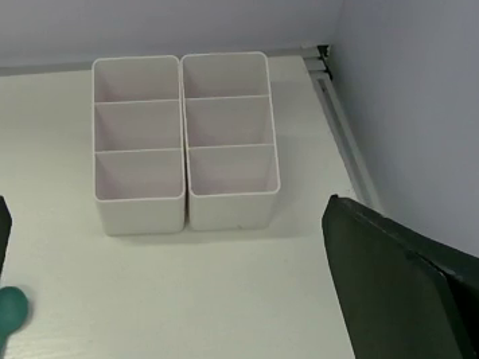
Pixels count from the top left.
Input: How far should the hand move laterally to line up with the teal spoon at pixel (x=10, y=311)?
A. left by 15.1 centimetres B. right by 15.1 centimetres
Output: A
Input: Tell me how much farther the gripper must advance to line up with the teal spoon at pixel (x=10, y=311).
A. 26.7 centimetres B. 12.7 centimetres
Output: B
